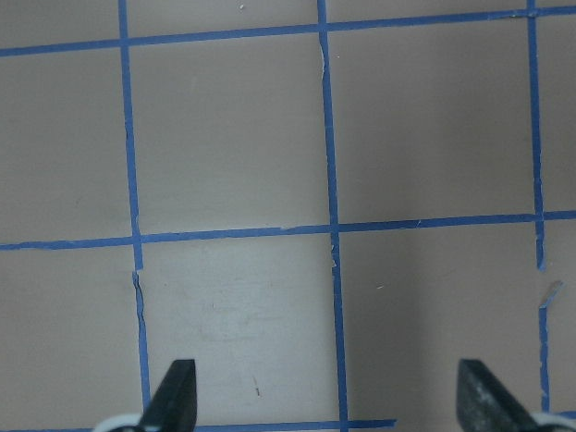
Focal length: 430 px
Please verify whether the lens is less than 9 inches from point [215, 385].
Nope.

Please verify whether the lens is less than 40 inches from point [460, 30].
Yep.

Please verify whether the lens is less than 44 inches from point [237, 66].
Yep.

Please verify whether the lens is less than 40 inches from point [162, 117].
Yep.

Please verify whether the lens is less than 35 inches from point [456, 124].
Yep.

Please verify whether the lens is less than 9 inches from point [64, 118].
Nope.

